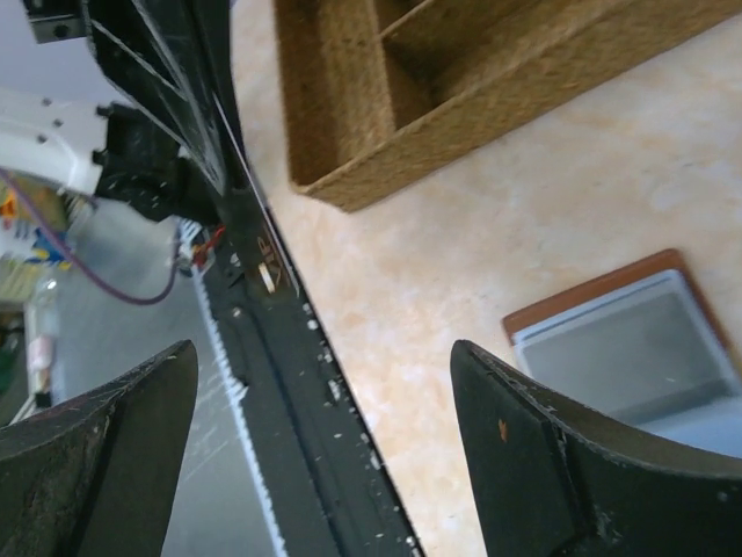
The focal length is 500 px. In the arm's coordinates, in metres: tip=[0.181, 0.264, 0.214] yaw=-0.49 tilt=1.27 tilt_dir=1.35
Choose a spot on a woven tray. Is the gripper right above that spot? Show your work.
Woven tray: at (417, 76)
Where the gripper would land: (548, 394)
Offset right in the image ≈ -0.061 m
Offset up in the image ≈ 0.245 m
Image right, in the arm's axes = (cos(yaw), sin(yaw)) = (cos(-0.49), sin(-0.49)) = (0.882, -0.471)
Image up, in the arm's axes = (-sin(yaw), cos(yaw)) = (0.471, 0.882)
Move = offset right · image right + offset up · image up = -0.061 · (0.882, -0.471) + 0.245 · (0.471, 0.882) = (0.062, 0.245) m
Goal = tip + move = (0.181, 0.264) + (0.062, 0.245) = (0.243, 0.509) m
Length of the move = √(0.062² + 0.245²) = 0.253 m
Lined up (within 0.02 m)? 0.253 ≥ 0.02, so no
